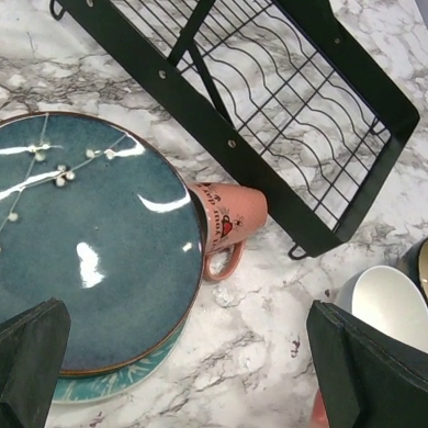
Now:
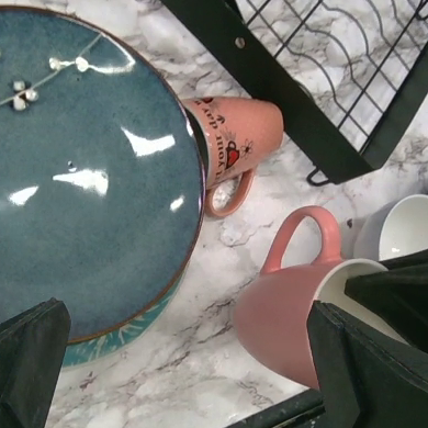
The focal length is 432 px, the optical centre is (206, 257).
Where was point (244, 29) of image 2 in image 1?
[235, 133]
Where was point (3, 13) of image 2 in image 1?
[56, 117]
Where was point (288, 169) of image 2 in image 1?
[272, 245]
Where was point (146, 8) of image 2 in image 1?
[158, 119]
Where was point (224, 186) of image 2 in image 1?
[219, 256]
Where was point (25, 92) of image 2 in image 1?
[66, 173]
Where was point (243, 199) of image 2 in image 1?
[234, 267]
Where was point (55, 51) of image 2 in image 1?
[91, 144]
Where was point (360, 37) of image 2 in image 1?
[327, 146]
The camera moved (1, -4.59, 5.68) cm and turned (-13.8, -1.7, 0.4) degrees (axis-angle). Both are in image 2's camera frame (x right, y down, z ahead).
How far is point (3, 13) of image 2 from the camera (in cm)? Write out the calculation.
In image 1: (56, 117)
Lens distortion: small
Corrected for the turn = (56, 117) rotated by (13.8, 1.7, -0.4) degrees = (52, -7)
Shift in x = 52 - 3 = 49 px
Pixels from centre = 52 - 206 = -154 px
Depth = (focal length * move right - pixels from centre * move ahead) / shift = (432 * 1 - (-154) * 5.68) / 49 = (432 - (-874.72)) / 49 = 1306.72 / 49 = 26.7 cm
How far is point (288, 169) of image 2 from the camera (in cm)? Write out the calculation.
In image 1: (272, 245)
Lens distortion: small
Corrected for the turn = (272, 245) rotated by (13.8, 1.7, -0.4) degrees = (287, 137)
Shift in y = 137 - 169 = -32 px
Pixels from centre = 137 - 257 = -120 px
Depth = (focal length * move down - pixels from centre * move ahead) / shift = (432 * (-4.59) - (-120) * 5.68) / (-32) = (-1982.88 - (-681.6)) / (-32) = -1301.28 / (-32) = 40.7 cm
